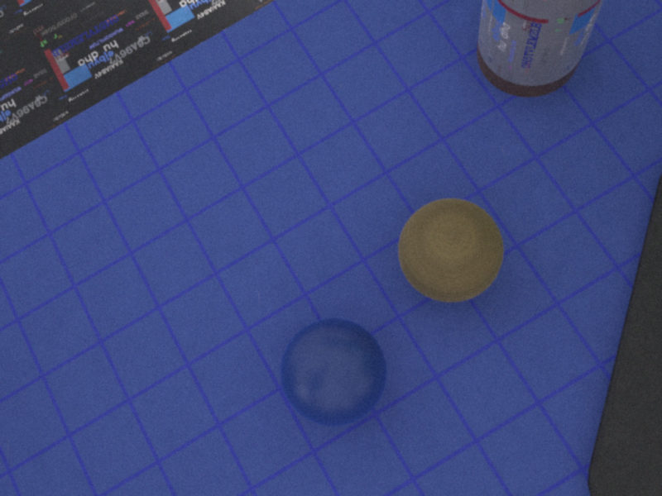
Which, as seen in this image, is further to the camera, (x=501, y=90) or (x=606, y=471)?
(x=501, y=90)

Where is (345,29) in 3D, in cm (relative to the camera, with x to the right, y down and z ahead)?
(0.9, -14.2, 48.1)

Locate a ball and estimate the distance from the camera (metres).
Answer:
(333,372), 0.366 metres

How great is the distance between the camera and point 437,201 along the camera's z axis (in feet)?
1.308

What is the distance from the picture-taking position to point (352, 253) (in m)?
0.440

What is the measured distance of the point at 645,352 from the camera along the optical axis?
395 millimetres

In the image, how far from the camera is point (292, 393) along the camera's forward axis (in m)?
0.377

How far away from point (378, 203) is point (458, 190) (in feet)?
0.157

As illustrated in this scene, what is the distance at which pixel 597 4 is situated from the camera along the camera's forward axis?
0.375 meters

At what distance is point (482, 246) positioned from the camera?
0.379 metres

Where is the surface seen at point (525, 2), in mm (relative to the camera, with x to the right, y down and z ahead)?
(96, -121, 365)

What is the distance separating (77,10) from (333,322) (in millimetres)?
1186

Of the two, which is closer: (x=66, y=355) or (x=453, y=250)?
(x=453, y=250)

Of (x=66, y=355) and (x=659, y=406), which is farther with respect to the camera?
(x=66, y=355)

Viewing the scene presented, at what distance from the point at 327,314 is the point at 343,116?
0.126 metres

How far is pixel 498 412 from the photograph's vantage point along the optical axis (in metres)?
0.406

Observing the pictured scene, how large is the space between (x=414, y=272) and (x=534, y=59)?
13.7 cm

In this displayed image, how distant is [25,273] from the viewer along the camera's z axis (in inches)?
18.22
